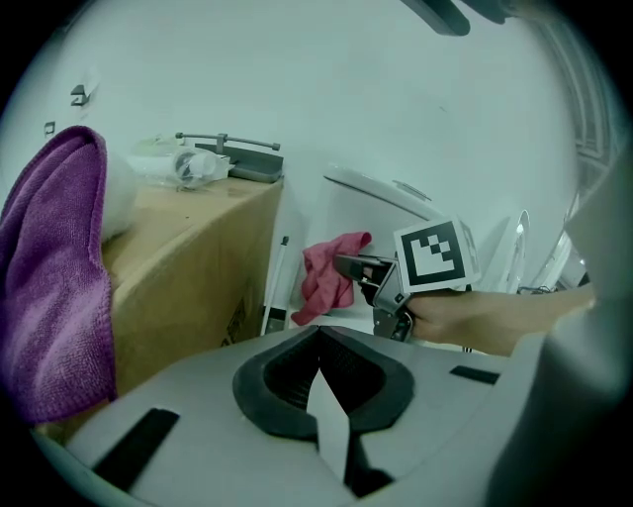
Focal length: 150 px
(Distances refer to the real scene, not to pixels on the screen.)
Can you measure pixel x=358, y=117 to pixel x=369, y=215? 31.1 centimetres
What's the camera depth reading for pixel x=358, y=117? 31.4 centimetres
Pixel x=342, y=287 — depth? 25.2 centimetres
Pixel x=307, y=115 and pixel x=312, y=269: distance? 39.6 centimetres
